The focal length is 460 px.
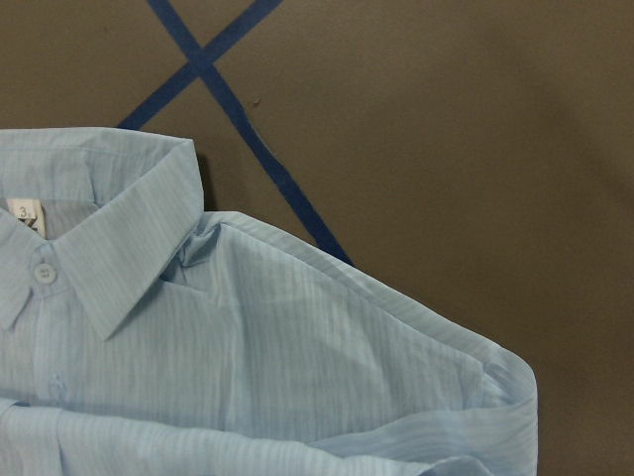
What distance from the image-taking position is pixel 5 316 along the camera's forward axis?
272 millimetres

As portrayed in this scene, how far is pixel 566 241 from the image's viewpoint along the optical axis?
0.211 metres

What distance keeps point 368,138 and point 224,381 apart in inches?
5.81

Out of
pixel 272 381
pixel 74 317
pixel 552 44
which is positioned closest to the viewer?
pixel 552 44

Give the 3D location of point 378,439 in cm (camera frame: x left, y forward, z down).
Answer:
(-3.0, 22.8, 10.1)

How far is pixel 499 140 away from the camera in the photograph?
0.216m

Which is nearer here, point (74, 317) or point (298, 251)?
point (298, 251)

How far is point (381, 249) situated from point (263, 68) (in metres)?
0.112

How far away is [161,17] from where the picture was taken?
0.248 metres

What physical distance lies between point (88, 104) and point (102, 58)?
27mm

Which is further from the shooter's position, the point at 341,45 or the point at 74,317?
the point at 74,317

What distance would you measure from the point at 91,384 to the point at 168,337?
0.189ft

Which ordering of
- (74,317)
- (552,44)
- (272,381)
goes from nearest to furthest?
(552,44)
(272,381)
(74,317)

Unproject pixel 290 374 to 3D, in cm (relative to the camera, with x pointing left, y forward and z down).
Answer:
(1.4, 23.7, 7.1)

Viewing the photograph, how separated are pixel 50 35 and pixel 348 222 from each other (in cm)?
20.3

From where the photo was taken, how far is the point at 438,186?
0.729ft

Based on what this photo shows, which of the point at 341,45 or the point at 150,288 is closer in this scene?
the point at 341,45

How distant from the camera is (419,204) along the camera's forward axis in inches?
8.83

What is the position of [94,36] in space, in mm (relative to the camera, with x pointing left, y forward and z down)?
(125, 256, -112)

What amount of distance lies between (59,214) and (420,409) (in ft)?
0.715

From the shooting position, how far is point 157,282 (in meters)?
0.250

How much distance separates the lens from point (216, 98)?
0.244 m

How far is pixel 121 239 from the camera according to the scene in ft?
0.814
